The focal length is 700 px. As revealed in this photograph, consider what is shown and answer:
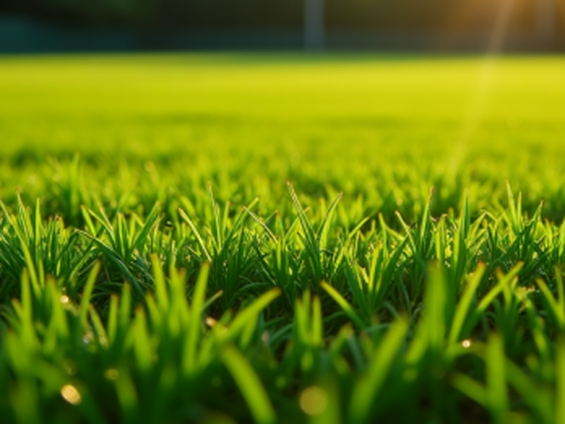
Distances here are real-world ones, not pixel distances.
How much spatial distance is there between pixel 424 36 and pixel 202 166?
4393cm

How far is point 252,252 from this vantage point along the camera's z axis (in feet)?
4.47

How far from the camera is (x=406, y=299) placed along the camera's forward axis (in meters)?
1.23

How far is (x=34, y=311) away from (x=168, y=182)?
1138 millimetres

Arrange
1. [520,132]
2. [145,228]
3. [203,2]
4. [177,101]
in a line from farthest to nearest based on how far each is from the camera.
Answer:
[203,2] → [177,101] → [520,132] → [145,228]

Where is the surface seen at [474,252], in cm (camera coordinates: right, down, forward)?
(35, 7, 129)

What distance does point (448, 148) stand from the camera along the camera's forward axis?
131 inches

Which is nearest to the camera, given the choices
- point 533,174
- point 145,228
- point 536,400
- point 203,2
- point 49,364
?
point 536,400

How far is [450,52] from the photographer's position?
41.6 meters

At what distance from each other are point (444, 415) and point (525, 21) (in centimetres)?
4822

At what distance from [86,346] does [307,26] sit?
4422 centimetres

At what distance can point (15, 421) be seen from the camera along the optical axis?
809 mm

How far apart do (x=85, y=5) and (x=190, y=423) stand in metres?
45.1

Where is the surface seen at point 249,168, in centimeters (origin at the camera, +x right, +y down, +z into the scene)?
(-12, -17, 262)

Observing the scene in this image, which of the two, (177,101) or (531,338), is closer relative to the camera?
(531,338)

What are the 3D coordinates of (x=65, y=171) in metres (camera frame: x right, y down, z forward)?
(-0.73, -0.14, 2.40)

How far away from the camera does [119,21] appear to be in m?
47.3

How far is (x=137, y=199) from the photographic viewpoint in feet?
6.43

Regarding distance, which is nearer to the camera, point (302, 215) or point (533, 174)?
point (302, 215)

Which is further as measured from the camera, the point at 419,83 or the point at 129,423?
the point at 419,83

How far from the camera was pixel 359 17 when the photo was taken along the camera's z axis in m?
47.3

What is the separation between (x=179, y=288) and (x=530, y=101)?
676cm

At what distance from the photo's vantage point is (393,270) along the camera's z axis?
124 centimetres
